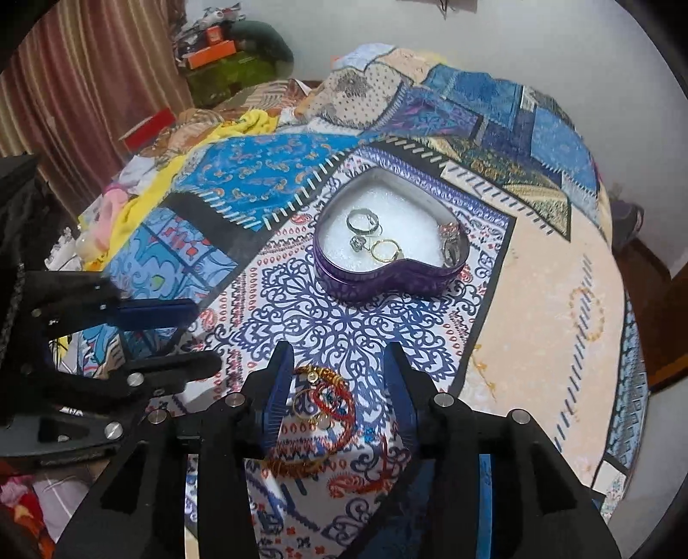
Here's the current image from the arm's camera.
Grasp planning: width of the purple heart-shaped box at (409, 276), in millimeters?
Around 96 millimeters.

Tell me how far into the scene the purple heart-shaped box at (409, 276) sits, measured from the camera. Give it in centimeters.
Around 15.7 centimeters.

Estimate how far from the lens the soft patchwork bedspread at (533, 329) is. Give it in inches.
Around 6.2 inches.

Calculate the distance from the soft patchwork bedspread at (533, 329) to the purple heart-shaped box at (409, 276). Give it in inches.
Around 4.4 inches.

